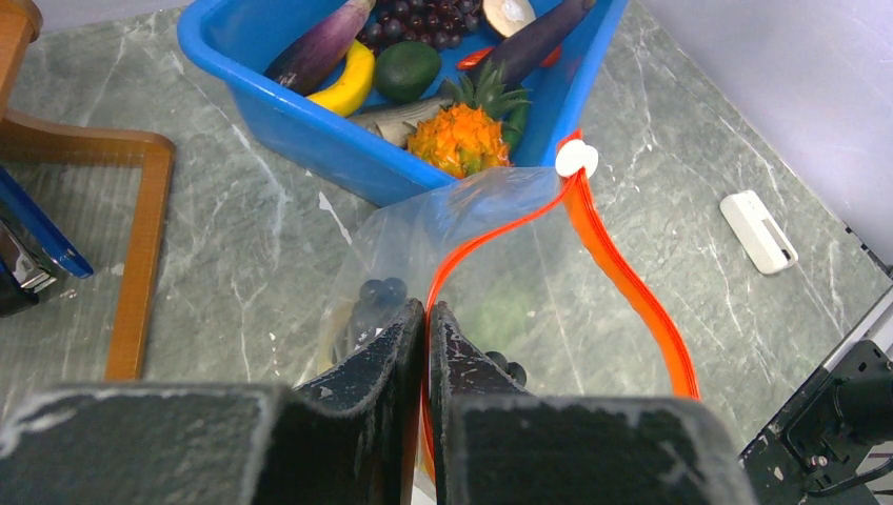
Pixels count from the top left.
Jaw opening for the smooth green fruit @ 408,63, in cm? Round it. Approximately 6 centimeters
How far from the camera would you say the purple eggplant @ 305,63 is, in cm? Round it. Approximately 44 centimeters
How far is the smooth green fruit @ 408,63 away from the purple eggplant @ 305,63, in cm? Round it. Approximately 10 centimeters
